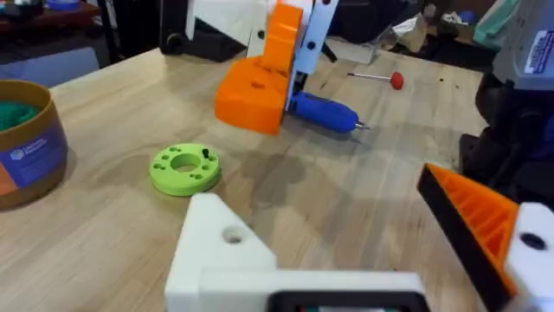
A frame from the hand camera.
Depth-wise, of the lime green disc at (184, 167) and the spot at pixel (16, 76), the nearer is the lime green disc at (184, 167).
Between the bare white holder at (227, 251) and the blue screwdriver at (322, 110), the one more in the foreground is the bare white holder.
Along the viewing axis, the spot at pixel (63, 55) lies beyond the spot at pixel (326, 279) by 1241 mm.
The estimated depth of the bucket at (25, 148) from the camera is 324 mm.
Between the lime green disc at (184, 167) and the bare white holder at (227, 251), the distance is 321 mm.
